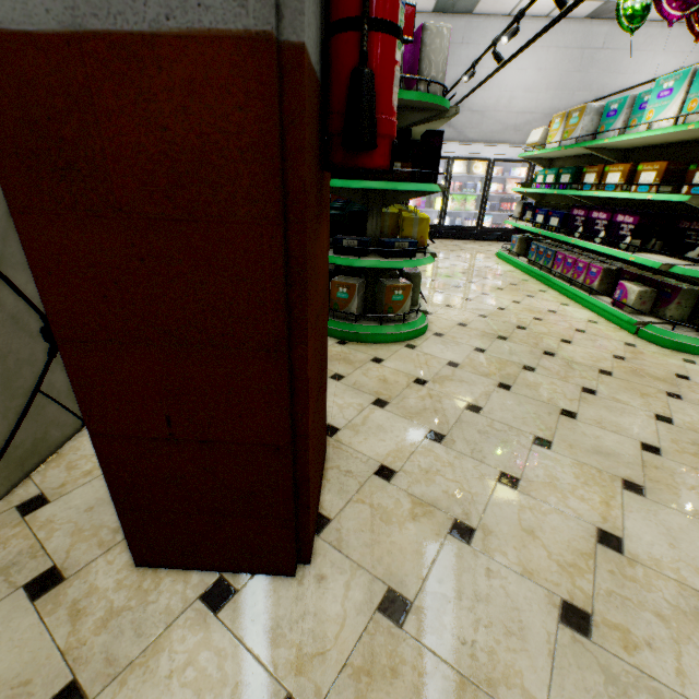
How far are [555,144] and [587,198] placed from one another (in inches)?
46.1

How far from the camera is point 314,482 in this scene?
130 centimetres

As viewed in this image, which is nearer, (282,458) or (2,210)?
(282,458)

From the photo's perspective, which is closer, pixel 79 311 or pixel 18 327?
pixel 79 311

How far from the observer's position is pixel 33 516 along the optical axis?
148cm

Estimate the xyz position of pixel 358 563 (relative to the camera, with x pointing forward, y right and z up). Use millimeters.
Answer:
(1358, 36, -830)

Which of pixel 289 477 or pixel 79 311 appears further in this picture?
pixel 289 477

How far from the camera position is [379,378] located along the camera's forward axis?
2645 mm

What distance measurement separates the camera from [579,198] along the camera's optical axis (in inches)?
196

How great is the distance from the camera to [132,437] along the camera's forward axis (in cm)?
104

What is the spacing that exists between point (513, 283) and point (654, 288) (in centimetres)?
186

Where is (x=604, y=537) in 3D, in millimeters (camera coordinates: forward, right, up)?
(1501, 1095, -809)

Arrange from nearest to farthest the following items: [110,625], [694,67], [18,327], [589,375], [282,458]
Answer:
[282,458], [110,625], [18,327], [589,375], [694,67]

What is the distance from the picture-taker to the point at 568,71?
8672mm

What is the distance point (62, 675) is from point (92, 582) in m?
0.27

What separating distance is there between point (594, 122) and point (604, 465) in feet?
16.9

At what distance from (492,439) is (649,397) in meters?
1.46

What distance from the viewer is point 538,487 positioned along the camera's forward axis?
5.71 ft

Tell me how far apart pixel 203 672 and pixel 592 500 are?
68.5 inches

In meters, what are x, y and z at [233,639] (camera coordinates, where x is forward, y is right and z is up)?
(1.12, -0.37, -0.93)

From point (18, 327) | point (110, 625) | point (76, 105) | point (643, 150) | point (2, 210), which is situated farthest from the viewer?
point (643, 150)

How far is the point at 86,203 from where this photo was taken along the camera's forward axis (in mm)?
760

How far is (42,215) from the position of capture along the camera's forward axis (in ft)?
2.54
